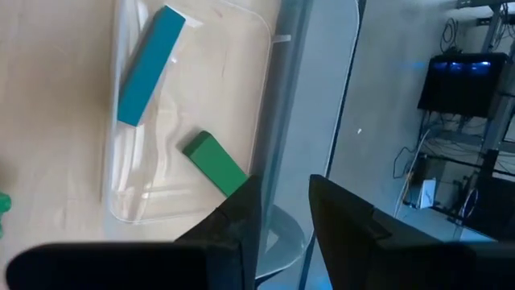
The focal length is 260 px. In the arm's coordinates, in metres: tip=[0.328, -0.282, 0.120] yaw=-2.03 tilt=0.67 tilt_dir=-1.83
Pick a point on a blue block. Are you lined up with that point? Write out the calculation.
Blue block: pixel (154, 51)
Spot straight below the gripper: (176, 140)
Offset right in the image ≈ -0.021 m
Offset up in the image ≈ 0.062 m
Image right, in the arm's axes = (cos(yaw), sin(yaw)) = (cos(-2.03), sin(-2.03)) = (-0.443, -0.896)
Image up, in the arm's axes = (-sin(yaw), cos(yaw)) = (0.896, -0.443)
Move = offset right × image right + offset up × image up = -0.021 × (-0.443, -0.896) + 0.062 × (0.896, -0.443) = (0.065, -0.009) m
Goal = tip + move = (0.328, -0.282) + (0.065, -0.009) = (0.393, -0.291) m
Length of the move = √(0.065² + (-0.009)²) = 0.066 m
Lined up (within 0.02 m)? 0.066 ≥ 0.02, so no
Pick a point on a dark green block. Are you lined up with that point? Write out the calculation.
Dark green block: pixel (204, 151)
Spot straight below the gripper: (176, 140)
Offset right in the image ≈ 0.013 m
Offset up in the image ≈ -0.007 m
Image right, in the arm's axes = (cos(yaw), sin(yaw)) = (cos(-2.03), sin(-2.03)) = (-0.443, -0.896)
Image up, in the arm's axes = (-sin(yaw), cos(yaw)) = (0.896, -0.443)
Move = offset right × image right + offset up × image up = 0.013 × (-0.443, -0.896) + (-0.007) × (0.896, -0.443) = (-0.012, -0.009) m
Goal = tip + move = (0.328, -0.282) + (-0.012, -0.009) = (0.316, -0.291) m
Length of the move = √((-0.012)² + (-0.009)²) = 0.015 m
Lined up (within 0.02 m)? 0.015 < 0.02, so yes
